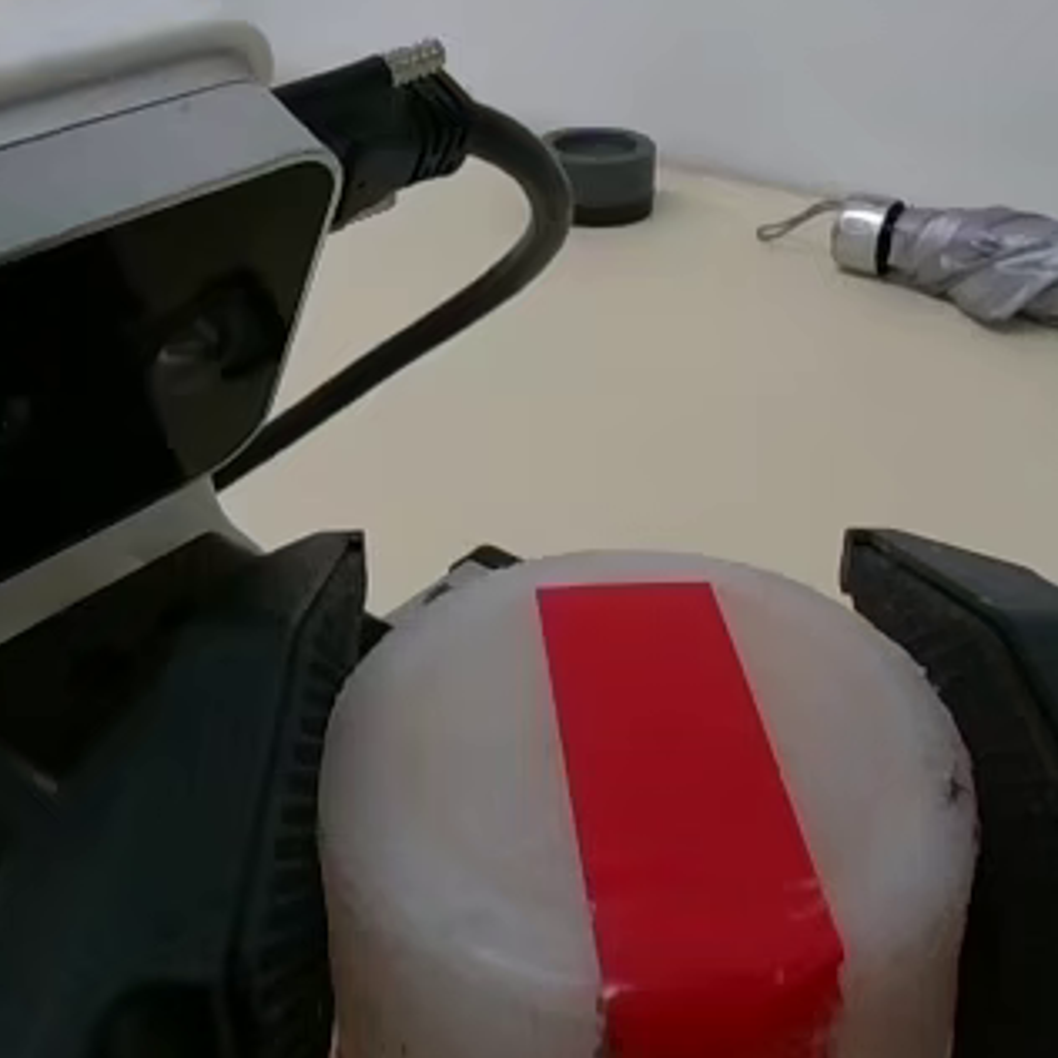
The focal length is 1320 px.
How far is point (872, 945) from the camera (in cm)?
6.7
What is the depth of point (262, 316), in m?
0.122
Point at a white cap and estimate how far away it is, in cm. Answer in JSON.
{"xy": [647, 832], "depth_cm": 7.1}
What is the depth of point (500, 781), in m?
0.075
